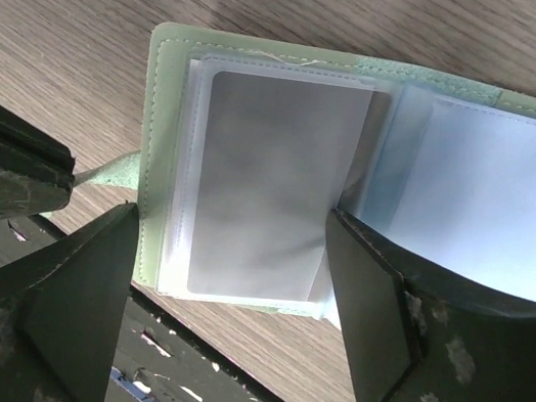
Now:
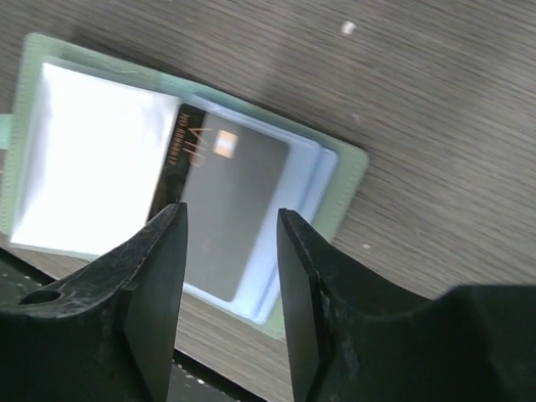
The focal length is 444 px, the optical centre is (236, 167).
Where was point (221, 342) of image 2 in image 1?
[298, 376]
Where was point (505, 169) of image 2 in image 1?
out of view
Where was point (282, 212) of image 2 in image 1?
on the gripper
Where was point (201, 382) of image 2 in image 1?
out of view
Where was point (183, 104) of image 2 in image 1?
moved
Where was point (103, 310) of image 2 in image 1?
on the gripper
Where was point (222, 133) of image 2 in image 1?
moved
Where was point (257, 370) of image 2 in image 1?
out of view
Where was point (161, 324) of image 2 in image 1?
on the gripper
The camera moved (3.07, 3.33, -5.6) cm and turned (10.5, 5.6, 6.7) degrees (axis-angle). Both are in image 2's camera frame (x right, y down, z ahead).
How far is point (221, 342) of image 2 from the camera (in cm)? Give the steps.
Same point in image 1: (298, 376)
Lens distortion: small
Corrected for the turn = (298, 376) rotated by (-10.5, -5.6, -6.7) degrees = (290, 475)
Parallax in y = 475 − 342 = 133 px
Pixels from centre = 475 − 167 = 308 px
Depth = (focal length × move down − pixels from centre × move ahead) / parallax = (444 × 3.33 − 308 × (-5.6)) / 133 = (1478.52 − (-1724.8)) / 133 = 3203.32 / 133 = 24.1 cm
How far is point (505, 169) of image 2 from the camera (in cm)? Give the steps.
Same point in image 1: out of view, so can't triangulate
Estimated depth ≈ 17.9 cm
